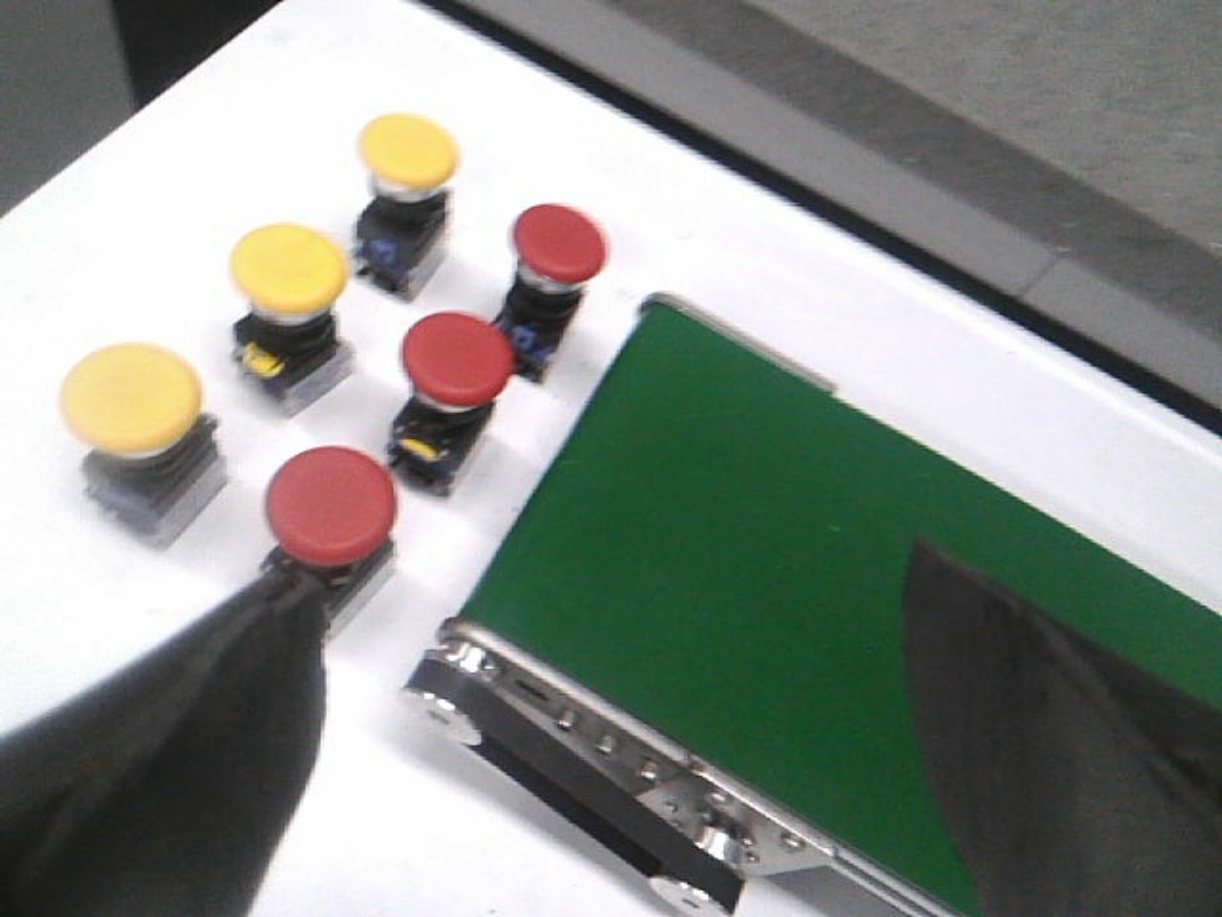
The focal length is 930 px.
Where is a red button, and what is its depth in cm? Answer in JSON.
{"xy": [329, 505], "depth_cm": 28.1}
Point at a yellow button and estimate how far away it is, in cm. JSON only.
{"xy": [134, 396], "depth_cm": 28.2}
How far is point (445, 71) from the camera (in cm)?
49.2
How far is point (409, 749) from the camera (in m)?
0.321
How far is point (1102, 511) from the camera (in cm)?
45.6
